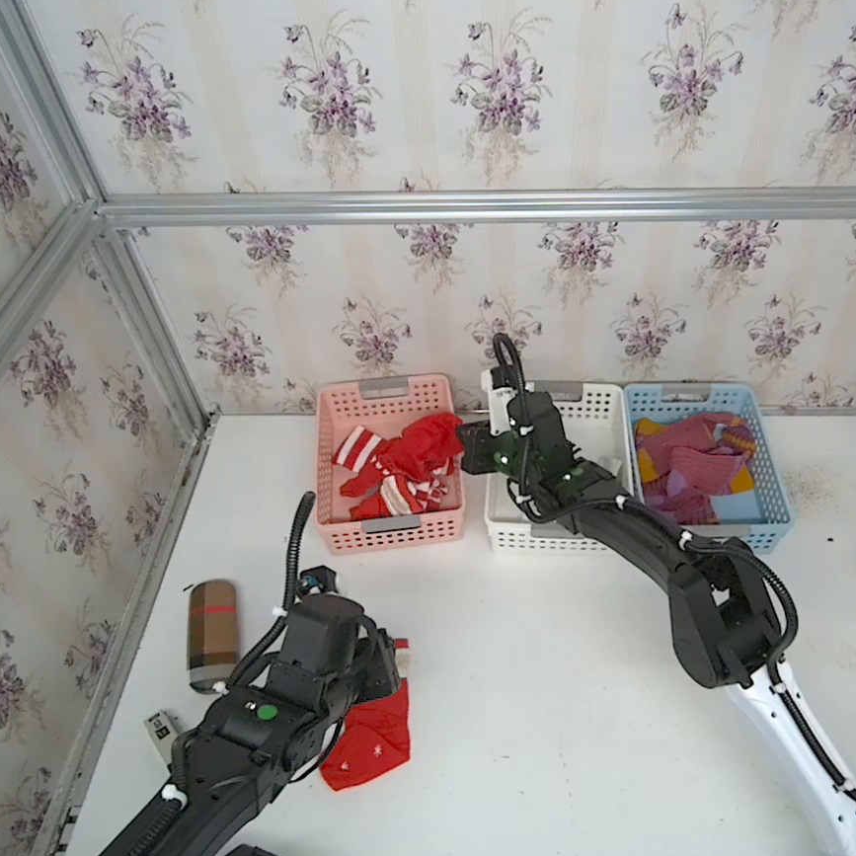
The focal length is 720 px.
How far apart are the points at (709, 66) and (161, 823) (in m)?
0.95
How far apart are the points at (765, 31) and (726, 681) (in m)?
0.74
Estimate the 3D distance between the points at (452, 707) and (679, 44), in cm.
84.5
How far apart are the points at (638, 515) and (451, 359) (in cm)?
51.8
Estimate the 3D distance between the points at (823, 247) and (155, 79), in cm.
90.7
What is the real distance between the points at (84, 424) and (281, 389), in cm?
31.4
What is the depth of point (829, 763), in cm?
67.4
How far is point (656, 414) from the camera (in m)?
1.19
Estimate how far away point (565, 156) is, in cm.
95.0
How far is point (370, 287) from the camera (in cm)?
107.9
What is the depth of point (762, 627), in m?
0.70
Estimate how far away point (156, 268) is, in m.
1.04
